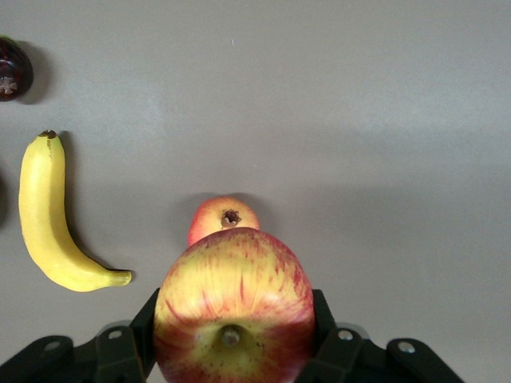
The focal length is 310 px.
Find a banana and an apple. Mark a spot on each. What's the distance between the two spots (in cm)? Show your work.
Banana: pixel (52, 219), depth ~ 33.5 cm
Apple: pixel (233, 307), depth ~ 11.3 cm
Gap across the image ~ 21.6 cm
Depth gap = 33.5 - 11.3 = 22.2 cm
Total distance = sqrt(gap across the image**2 + depth gap**2) = sqrt(21.6**2 + 22.2**2) = 31.0 cm
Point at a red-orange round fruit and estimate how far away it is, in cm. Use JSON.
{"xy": [223, 219], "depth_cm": 29.7}
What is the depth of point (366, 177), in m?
0.36
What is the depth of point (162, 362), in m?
0.12
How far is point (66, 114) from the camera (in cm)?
34.1
